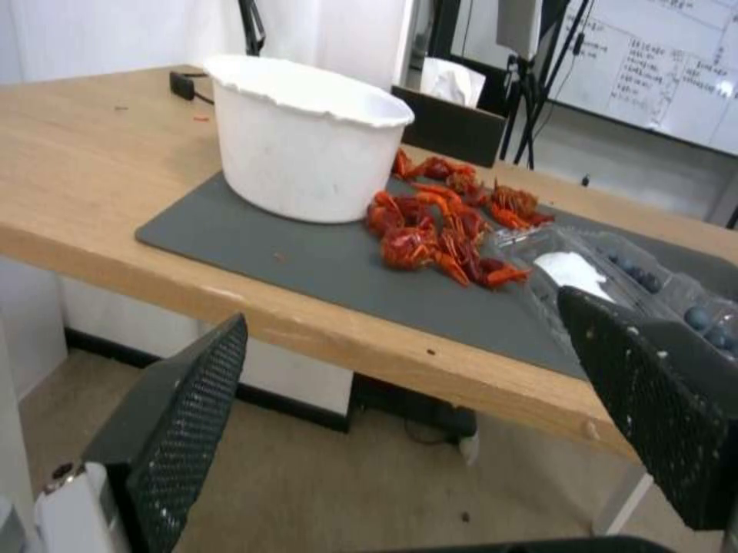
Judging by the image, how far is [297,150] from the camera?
13.49 inches

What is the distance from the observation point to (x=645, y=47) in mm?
2251

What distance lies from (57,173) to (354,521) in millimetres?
921

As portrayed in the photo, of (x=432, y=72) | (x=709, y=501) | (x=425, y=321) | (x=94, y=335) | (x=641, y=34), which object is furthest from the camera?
(x=641, y=34)

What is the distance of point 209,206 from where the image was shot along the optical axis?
1.192 ft

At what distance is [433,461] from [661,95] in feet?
7.825

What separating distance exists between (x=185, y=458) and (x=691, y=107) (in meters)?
3.192

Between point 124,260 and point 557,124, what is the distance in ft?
9.876

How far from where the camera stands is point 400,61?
0.800m

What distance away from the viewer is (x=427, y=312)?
0.309 meters

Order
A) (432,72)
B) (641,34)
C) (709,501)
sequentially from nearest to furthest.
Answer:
1. (709,501)
2. (432,72)
3. (641,34)

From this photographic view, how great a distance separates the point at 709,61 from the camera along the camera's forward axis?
7.365 feet

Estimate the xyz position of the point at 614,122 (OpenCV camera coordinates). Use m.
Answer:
(1.609, -0.773, 2.427)

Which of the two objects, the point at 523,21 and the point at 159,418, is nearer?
the point at 159,418

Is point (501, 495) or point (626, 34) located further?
point (626, 34)

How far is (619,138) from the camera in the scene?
8.850 ft

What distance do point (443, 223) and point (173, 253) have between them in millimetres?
287

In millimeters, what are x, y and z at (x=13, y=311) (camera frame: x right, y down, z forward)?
(-990, 67, 1021)

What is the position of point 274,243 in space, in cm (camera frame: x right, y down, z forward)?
(-8.5, -2.4, 33.7)

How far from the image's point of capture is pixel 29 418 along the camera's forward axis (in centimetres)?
105.8

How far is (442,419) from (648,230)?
0.762 metres

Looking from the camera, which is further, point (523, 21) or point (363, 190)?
point (523, 21)

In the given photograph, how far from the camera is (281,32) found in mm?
818
